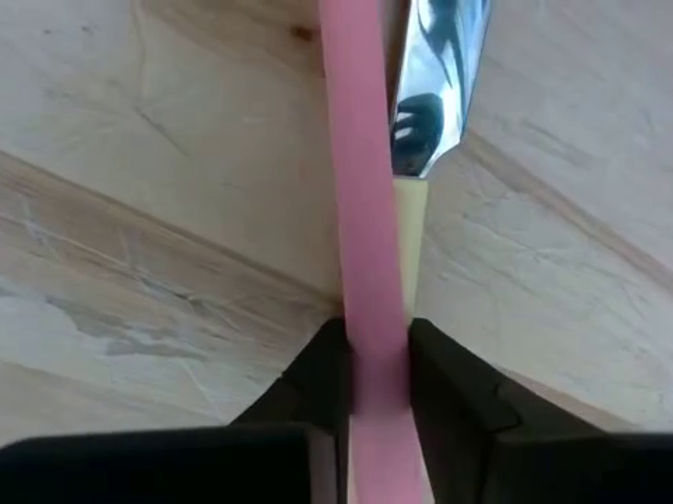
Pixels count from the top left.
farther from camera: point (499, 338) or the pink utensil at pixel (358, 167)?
point (499, 338)
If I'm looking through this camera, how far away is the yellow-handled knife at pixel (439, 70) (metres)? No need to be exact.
0.09
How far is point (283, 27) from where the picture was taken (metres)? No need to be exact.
0.08
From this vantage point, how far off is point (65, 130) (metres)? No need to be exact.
0.09
